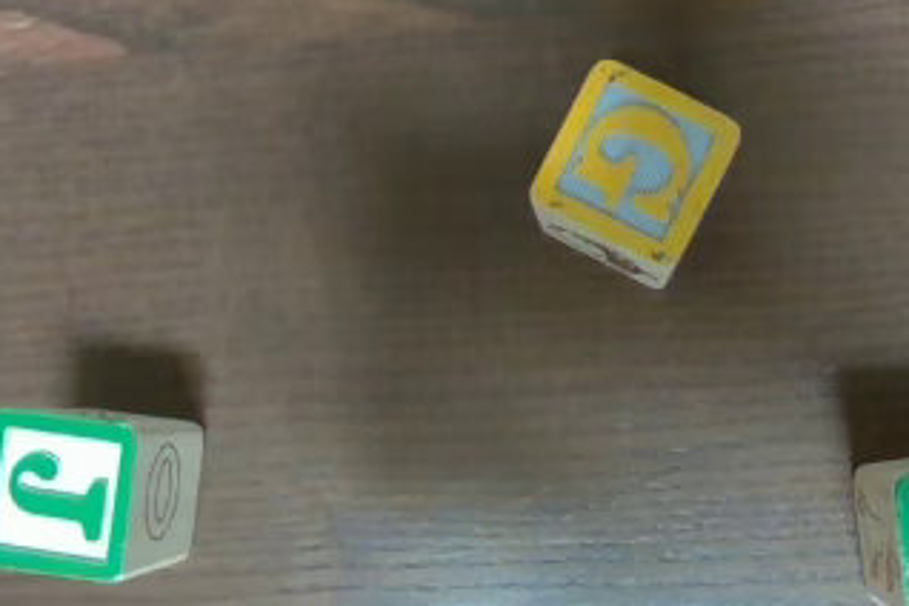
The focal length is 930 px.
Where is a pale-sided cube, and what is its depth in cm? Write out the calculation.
Location: (87, 484)
Edges: (78, 579), (96, 414)
Size in pixels = √((96 − 78)² + (579 − 414)²) = 166 px
Actual size ≈ 3.1 cm
Depth = focal length × actual size ÷ size in pixels = 930 × 3.1 ÷ 166 = 17.4 cm
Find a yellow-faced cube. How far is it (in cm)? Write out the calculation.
Location: (638, 158)
Edges: (557, 135), (705, 209)
Size in pixels = √((705 − 557)² + (209 − 135)²) = 165 px
Actual size ≈ 3.0 cm
Depth = focal length × actual size ÷ size in pixels = 930 × 3.0 ÷ 165 = 16.9 cm
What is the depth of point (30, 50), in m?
0.205
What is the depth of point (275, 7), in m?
0.203
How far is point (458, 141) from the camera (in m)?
0.201
